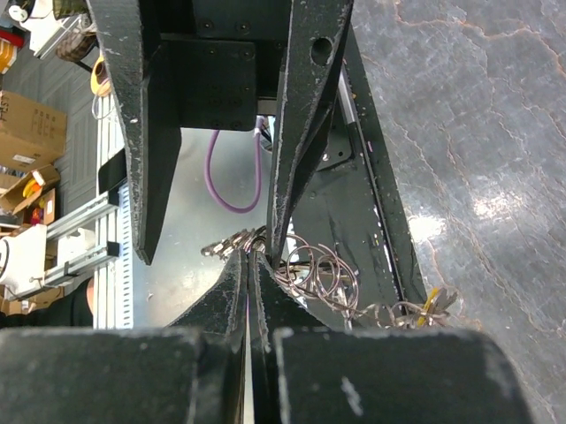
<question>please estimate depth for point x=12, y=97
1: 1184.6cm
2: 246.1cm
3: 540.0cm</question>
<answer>2</answer>
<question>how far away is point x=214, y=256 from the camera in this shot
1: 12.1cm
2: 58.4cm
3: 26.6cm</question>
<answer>2</answer>
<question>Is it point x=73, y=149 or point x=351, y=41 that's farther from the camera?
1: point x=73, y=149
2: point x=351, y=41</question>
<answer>1</answer>
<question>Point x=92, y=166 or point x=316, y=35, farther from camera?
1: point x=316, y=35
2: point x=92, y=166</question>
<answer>2</answer>
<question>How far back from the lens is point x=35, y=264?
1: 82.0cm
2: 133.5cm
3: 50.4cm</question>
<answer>1</answer>
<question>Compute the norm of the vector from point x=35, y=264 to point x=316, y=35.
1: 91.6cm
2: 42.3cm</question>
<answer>1</answer>
